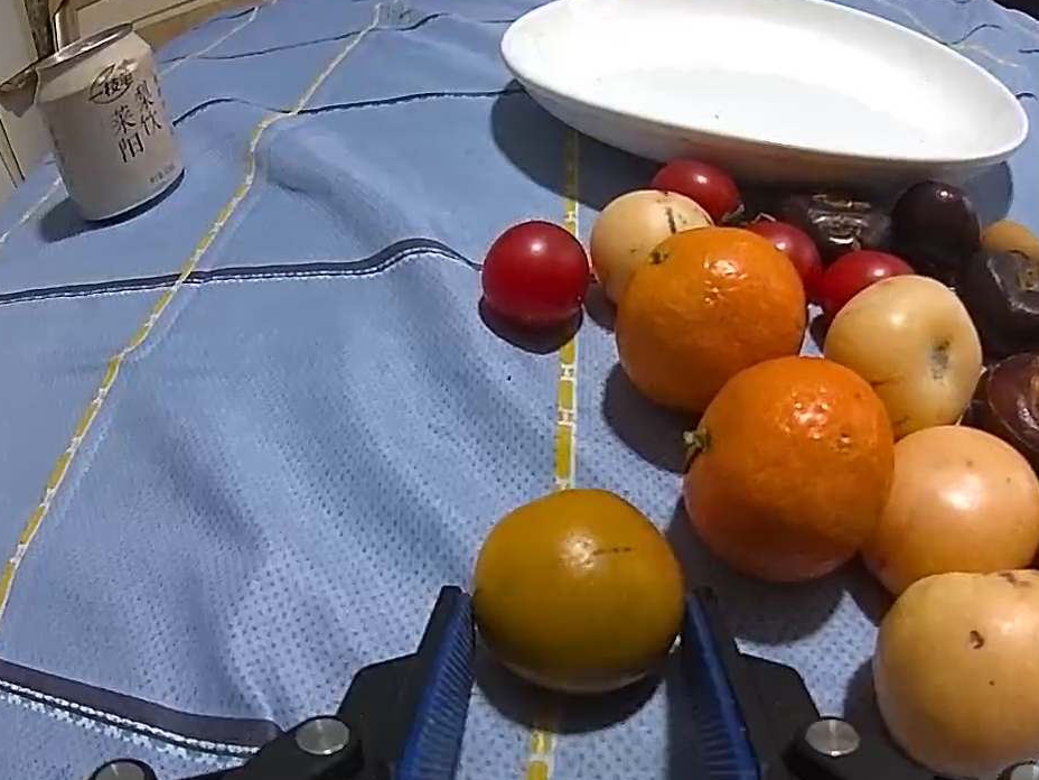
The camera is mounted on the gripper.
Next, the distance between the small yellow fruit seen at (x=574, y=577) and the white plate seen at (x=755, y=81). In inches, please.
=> roughly 12.3 in
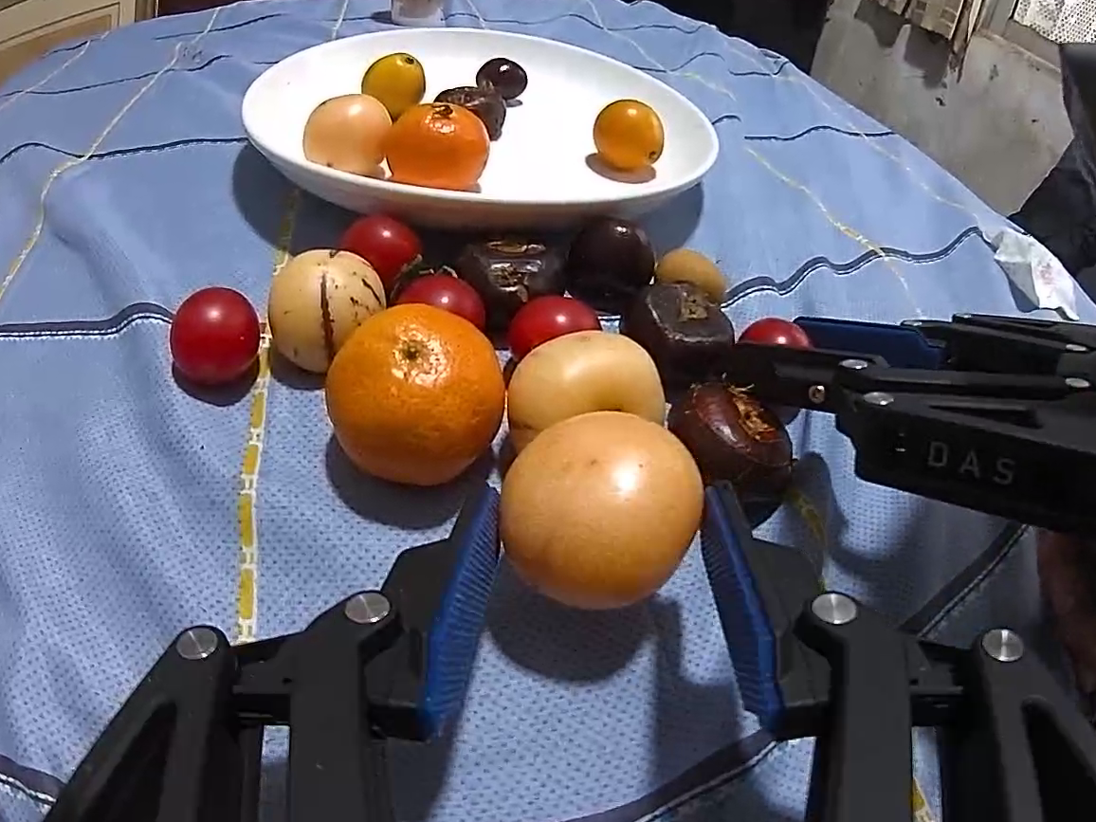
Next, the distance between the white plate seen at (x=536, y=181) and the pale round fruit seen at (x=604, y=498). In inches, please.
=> roughly 8.1 in
